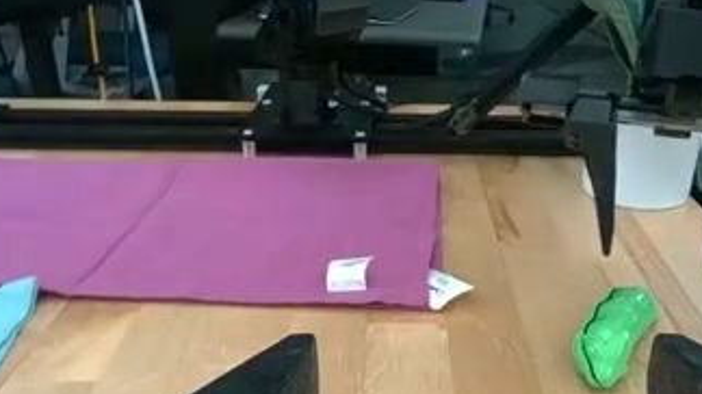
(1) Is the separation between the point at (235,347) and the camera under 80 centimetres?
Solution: yep
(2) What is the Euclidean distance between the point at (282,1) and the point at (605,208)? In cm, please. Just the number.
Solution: 38.1
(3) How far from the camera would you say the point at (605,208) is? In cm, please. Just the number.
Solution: 39.2
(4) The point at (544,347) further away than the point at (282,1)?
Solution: nope
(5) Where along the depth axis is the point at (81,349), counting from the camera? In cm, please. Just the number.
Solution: 40.7
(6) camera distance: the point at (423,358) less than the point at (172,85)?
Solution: yep
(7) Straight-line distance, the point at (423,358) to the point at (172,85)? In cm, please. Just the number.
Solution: 77.7
